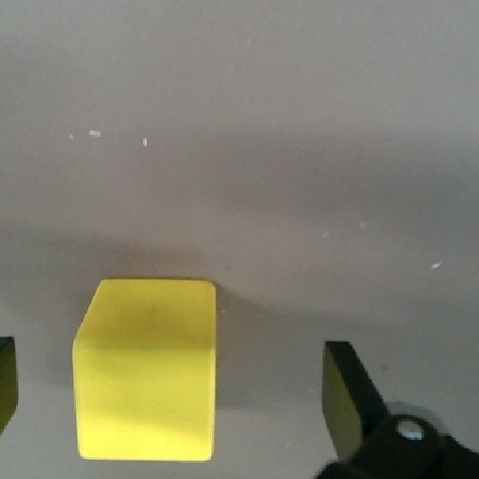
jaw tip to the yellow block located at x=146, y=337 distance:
20 mm
